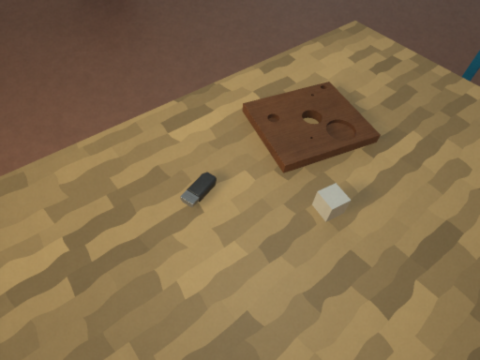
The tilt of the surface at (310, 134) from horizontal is 0 degrees.
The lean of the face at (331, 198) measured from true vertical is 89 degrees.
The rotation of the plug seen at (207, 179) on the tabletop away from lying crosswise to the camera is 56 degrees.
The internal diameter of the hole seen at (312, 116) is 3 cm.
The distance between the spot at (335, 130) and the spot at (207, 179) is 21 cm.
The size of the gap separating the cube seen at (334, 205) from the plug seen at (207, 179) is 13 cm.
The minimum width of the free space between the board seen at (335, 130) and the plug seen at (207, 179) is 9 cm.
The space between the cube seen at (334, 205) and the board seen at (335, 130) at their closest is 6 cm.
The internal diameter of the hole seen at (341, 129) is 4 cm.
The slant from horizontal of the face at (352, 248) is 0 degrees.
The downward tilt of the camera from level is 52 degrees.
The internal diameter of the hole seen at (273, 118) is 2 cm.
